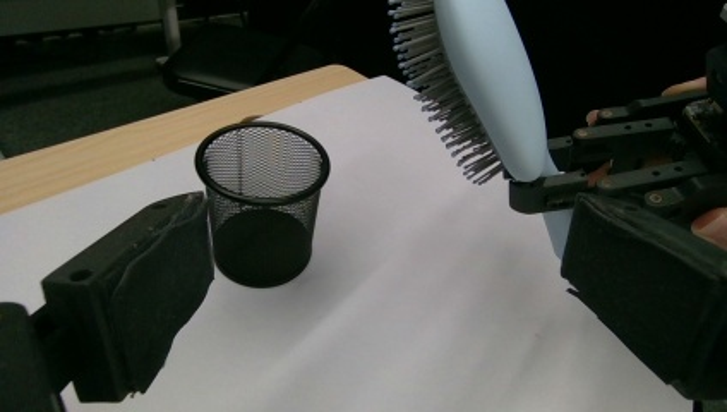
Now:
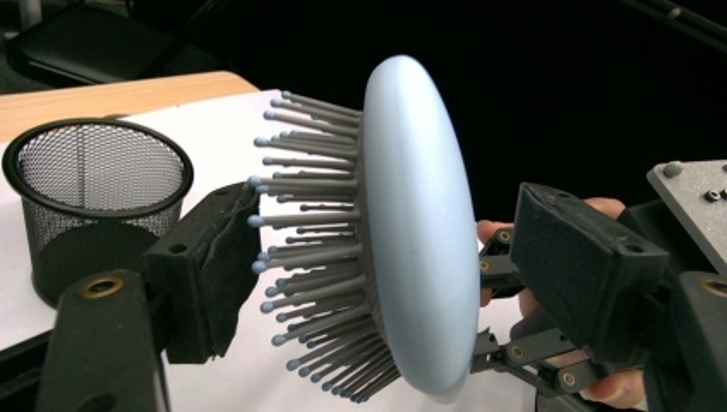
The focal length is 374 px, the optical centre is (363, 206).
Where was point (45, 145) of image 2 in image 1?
[218, 147]
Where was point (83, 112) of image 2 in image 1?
[227, 117]
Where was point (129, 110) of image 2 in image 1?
[262, 111]
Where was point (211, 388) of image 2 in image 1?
[355, 352]
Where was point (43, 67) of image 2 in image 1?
[190, 83]
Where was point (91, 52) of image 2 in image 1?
[221, 64]
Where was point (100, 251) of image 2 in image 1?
[263, 232]
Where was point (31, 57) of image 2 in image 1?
[180, 76]
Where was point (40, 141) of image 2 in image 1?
[214, 145]
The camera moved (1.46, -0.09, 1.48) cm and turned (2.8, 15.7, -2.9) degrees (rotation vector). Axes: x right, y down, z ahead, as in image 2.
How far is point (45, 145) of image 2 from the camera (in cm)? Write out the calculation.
In image 1: (218, 147)
Lens distortion: small
Corrected for the turn = (218, 147) rotated by (-2.8, -15.7, 2.9) degrees = (88, 146)
Parallax in x = 88 - 45 = 43 px
Pixels from centre = 88 - 363 = -275 px
Depth = (focal length * move right - pixels from centre * move ahead) / parallax = (374 * 1.46 - (-275) * 1.48) / 43 = (546.04 - (-407)) / 43 = 953.04 / 43 = 22.2 cm
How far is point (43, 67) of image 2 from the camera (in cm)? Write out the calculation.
In image 1: (190, 83)
Lens distortion: small
Corrected for the turn = (190, 83) rotated by (-2.8, -15.7, 2.9) degrees = (56, 69)
Parallax in x = 56 - 43 = 13 px
Pixels from centre = 56 - 363 = -307 px
Depth = (focal length * move right - pixels from centre * move ahead) / parallax = (374 * 1.46 - (-307) * 1.48) / 13 = (546.04 - (-454.36)) / 13 = 1000.4 / 13 = 77.0 cm
